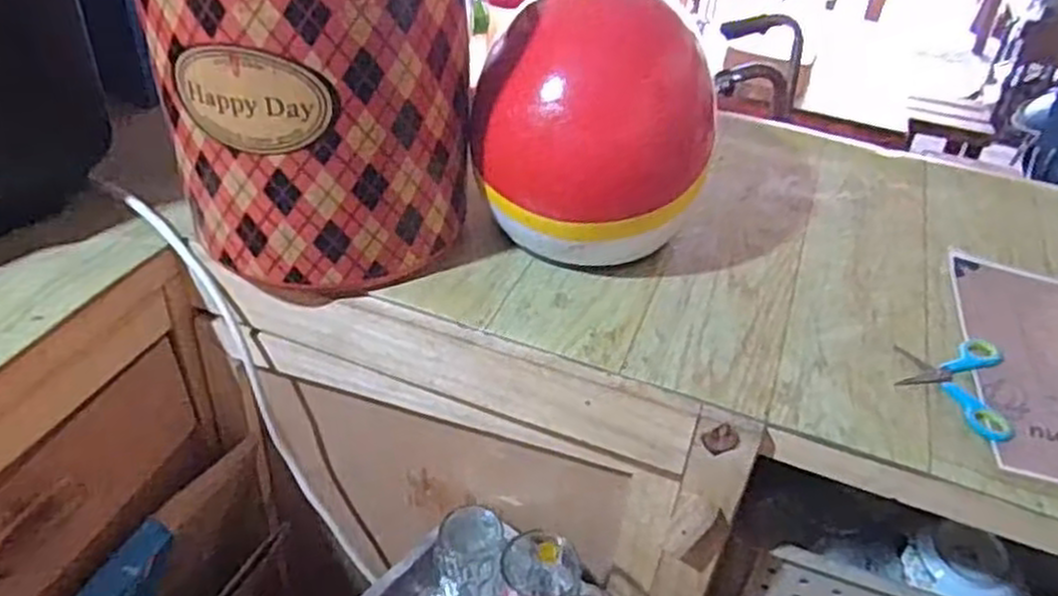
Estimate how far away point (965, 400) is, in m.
0.682
